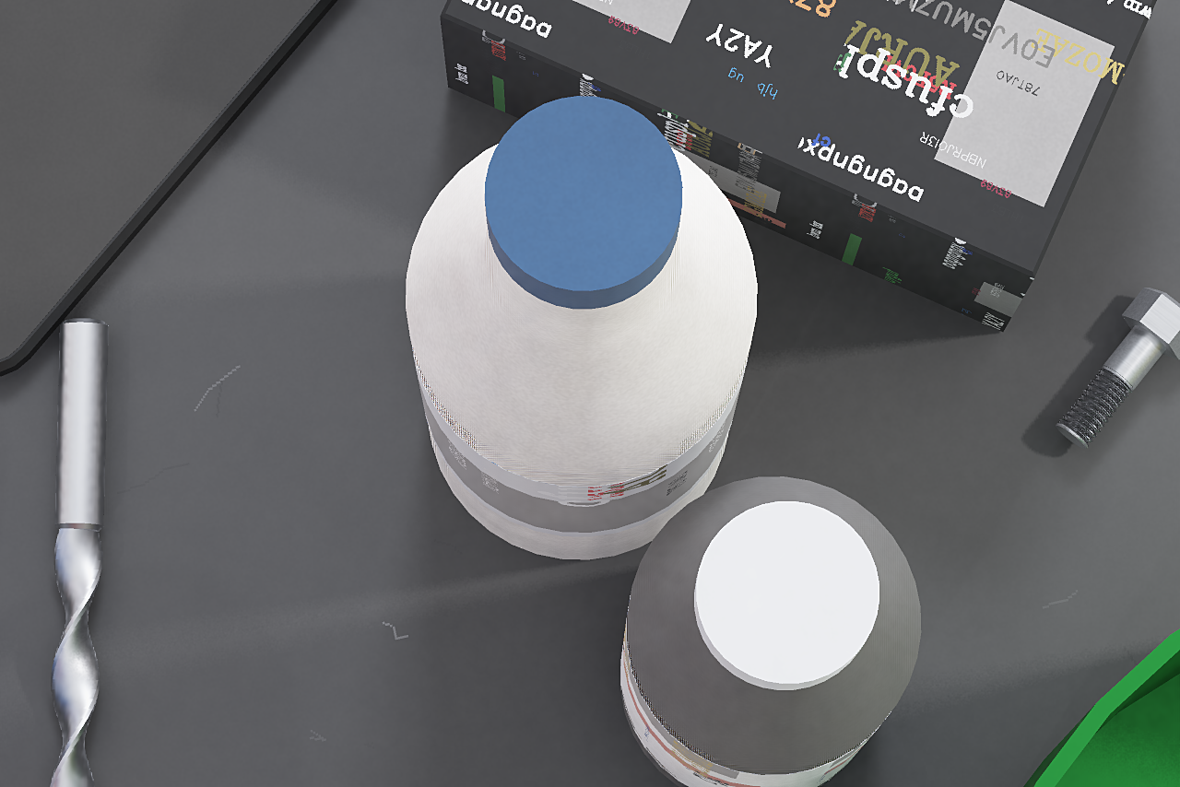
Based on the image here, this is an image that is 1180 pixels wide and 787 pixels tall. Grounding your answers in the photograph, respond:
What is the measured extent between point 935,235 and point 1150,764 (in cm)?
12.1

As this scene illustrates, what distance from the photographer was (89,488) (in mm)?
935

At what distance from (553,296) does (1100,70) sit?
0.654ft

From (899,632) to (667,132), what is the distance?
0.13 metres

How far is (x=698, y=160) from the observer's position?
91.8cm

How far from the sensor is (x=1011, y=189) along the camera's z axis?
34.95 inches

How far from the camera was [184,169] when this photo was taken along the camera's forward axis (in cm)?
94.7

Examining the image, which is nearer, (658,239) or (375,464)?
(658,239)

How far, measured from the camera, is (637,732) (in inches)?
36.08

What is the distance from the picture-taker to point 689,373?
0.79 meters

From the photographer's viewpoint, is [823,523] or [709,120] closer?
[823,523]

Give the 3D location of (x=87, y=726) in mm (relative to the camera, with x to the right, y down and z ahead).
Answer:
(-98, 65, 930)

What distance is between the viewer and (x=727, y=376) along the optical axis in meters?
0.81

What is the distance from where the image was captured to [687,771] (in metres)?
0.89

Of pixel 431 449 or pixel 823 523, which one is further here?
pixel 431 449

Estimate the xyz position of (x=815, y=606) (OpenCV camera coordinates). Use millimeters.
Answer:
(37, 35, 777)

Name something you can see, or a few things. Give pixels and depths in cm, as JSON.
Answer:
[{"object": "bottle", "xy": [767, 636], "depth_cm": 77.7}]

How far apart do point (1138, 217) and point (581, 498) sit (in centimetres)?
16.5
